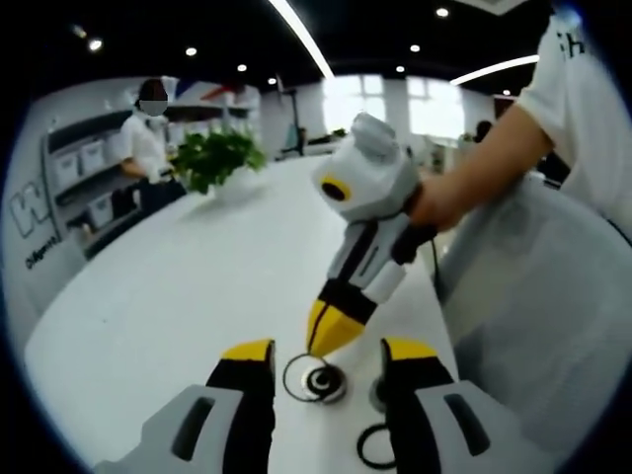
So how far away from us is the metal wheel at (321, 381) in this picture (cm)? roughly 15.8cm
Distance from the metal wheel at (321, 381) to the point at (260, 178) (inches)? roughly 44.3in
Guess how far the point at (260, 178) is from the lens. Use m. roughly 1.110m
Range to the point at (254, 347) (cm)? roughly 9.3cm
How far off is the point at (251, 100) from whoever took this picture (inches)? roughly 143.2in
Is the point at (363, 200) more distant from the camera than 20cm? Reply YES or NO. NO
